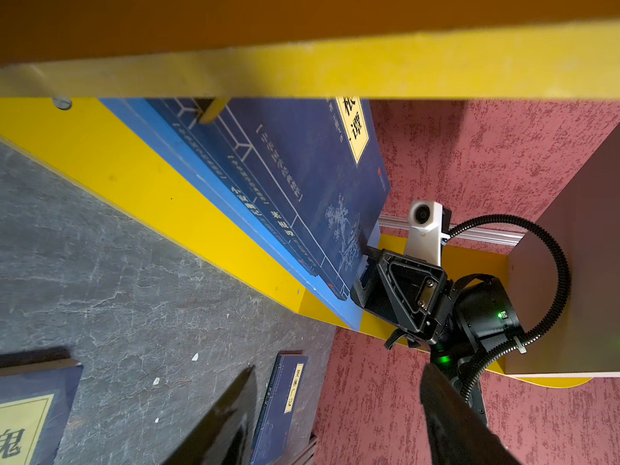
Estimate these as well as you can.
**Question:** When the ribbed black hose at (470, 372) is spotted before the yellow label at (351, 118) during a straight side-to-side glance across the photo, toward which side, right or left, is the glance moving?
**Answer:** left

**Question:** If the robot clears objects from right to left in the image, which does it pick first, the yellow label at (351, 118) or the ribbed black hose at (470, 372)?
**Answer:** the ribbed black hose

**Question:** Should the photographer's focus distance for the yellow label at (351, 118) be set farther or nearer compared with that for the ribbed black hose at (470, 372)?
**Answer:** nearer

